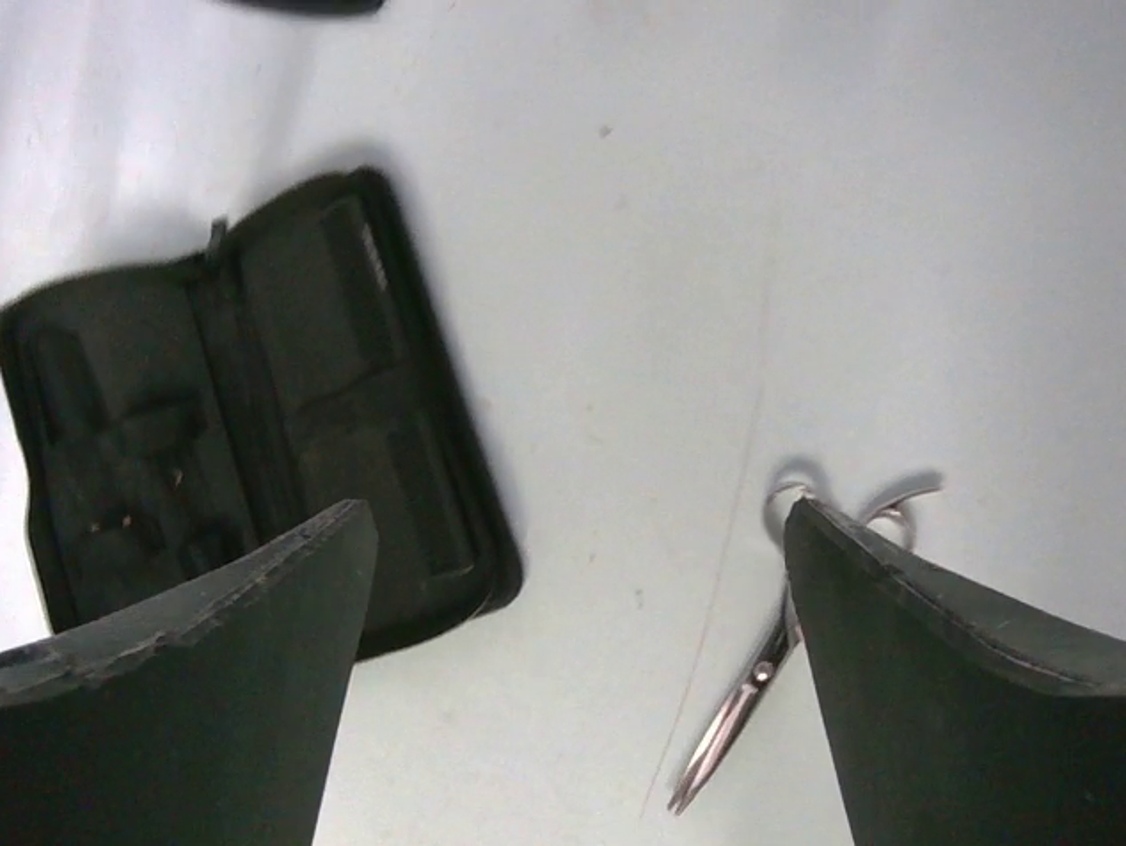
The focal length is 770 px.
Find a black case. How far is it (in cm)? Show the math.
Position in the image: (233, 391)
Endpoints: (28, 527), (453, 380)
Span in pixels = sqrt((453 - 28)^2 + (527 - 380)^2) = 450 px
Physical span ≈ 21.2 cm
Depth = focal length * physical span / span in pixels = 770 * 21.2 / 450 = 36.3 cm
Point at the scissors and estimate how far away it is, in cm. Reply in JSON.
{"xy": [771, 656], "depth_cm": 30.8}
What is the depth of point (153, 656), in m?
0.076
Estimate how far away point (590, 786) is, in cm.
32.8
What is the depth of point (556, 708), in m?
0.334
